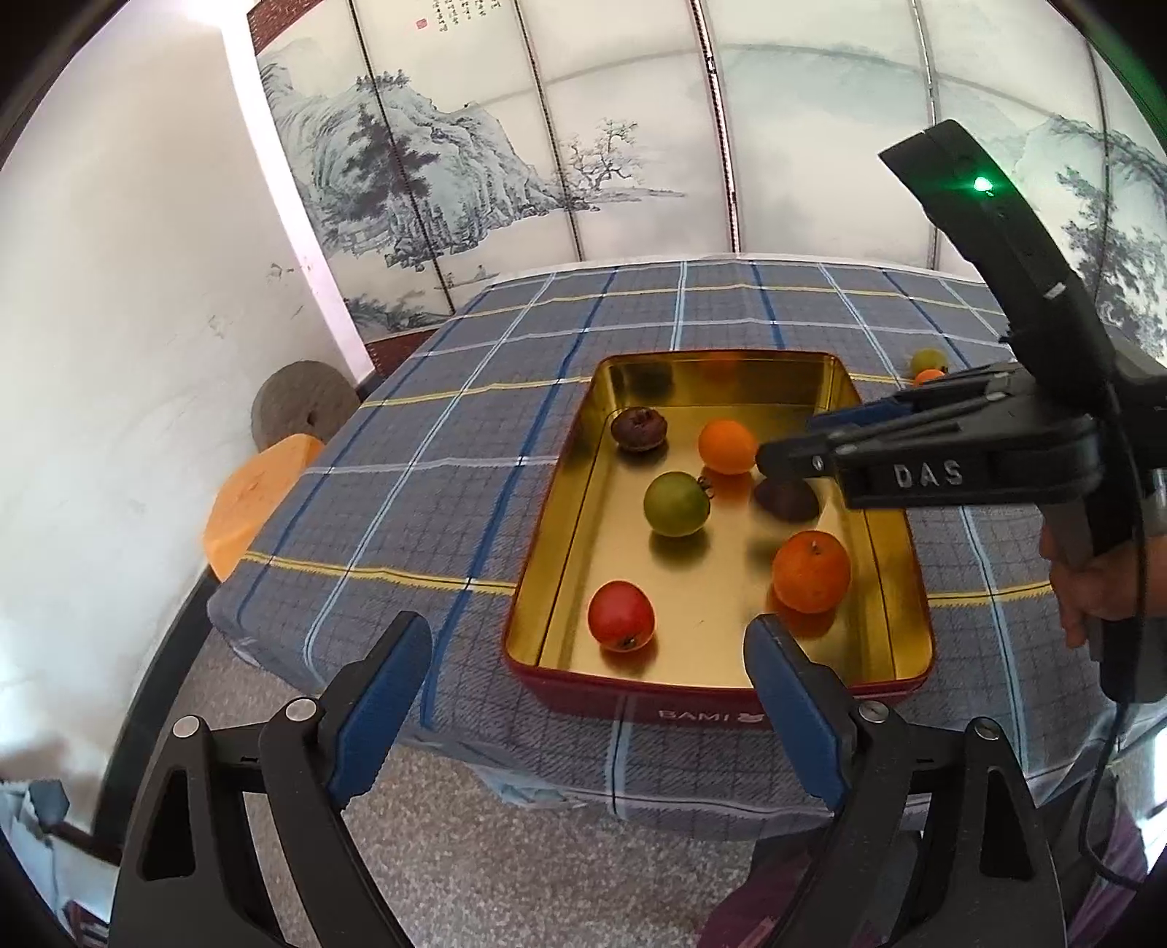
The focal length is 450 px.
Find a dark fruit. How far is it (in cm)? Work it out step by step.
Position in the image: (638, 429)
Opposite edges: (611, 429), (667, 429)
Span in pixels = 667 − 611 = 56 px
True span ≈ 3.7 cm
Depth = focal length × true span / span in pixels = 450 × 3.7 / 56 = 29.7 cm
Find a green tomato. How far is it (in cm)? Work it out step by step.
Position in the image: (675, 498)
Opposite edges: (661, 474), (690, 534)
Span in pixels = √((690 − 661)² + (534 − 474)²) = 67 px
True span ≈ 3.5 cm
Depth = focal length × true span / span in pixels = 450 × 3.5 / 67 = 23.5 cm
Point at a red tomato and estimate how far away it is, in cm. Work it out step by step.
Position in the image: (621, 620)
Opposite edges: (621, 580), (621, 651)
Span in pixels = 651 − 580 = 71 px
True span ≈ 3.2 cm
Depth = focal length × true span / span in pixels = 450 × 3.2 / 71 = 20.3 cm
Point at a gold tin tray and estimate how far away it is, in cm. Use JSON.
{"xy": [707, 584], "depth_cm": 22.6}
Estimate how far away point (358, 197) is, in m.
1.117
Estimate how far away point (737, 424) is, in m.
0.262
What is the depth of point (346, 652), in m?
0.234
